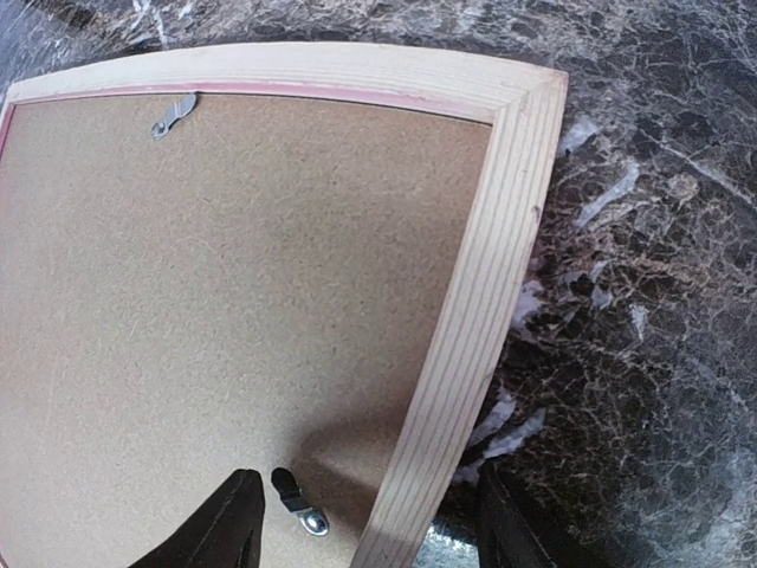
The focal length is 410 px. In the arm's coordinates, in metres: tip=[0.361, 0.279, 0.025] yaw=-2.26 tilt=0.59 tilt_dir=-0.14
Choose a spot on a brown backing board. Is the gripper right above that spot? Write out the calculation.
Brown backing board: at (221, 289)
Going straight down, the gripper lands at: (371, 488)
Offset right in the image ≈ -0.050 m
Offset up in the image ≈ 0.052 m
Image right, in the arm's axes = (cos(yaw), sin(yaw)) = (cos(-2.26), sin(-2.26)) = (-0.636, -0.772)
Image up, in the arm's axes = (-sin(yaw), cos(yaw)) = (0.772, -0.636)
Move = offset right · image right + offset up · image up = -0.050 · (-0.636, -0.772) + 0.052 · (0.772, -0.636) = (0.072, 0.006) m
Goal = tip + move = (0.361, 0.279) + (0.072, 0.006) = (0.433, 0.285) m
Length of the move = √(0.072² + 0.006²) = 0.072 m
Lined up (within 0.02 m)? 0.072 ≥ 0.02, so no
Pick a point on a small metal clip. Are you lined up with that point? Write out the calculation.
Small metal clip: at (180, 109)
Going straight down, the gripper lands at: (371, 488)
Offset right in the image ≈ -0.072 m
Offset up in the image ≈ 0.118 m
Image right, in the arm's axes = (cos(yaw), sin(yaw)) = (cos(-2.26), sin(-2.26)) = (-0.636, -0.772)
Image up, in the arm's axes = (-sin(yaw), cos(yaw)) = (0.772, -0.636)
Move = offset right · image right + offset up · image up = -0.072 · (-0.636, -0.772) + 0.118 · (0.772, -0.636) = (0.137, -0.019) m
Goal = tip + move = (0.361, 0.279) + (0.137, -0.019) = (0.498, 0.260) m
Length of the move = √(0.137² + (-0.019)²) = 0.138 m
Lined up (within 0.02 m)? 0.138 ≥ 0.02, so no
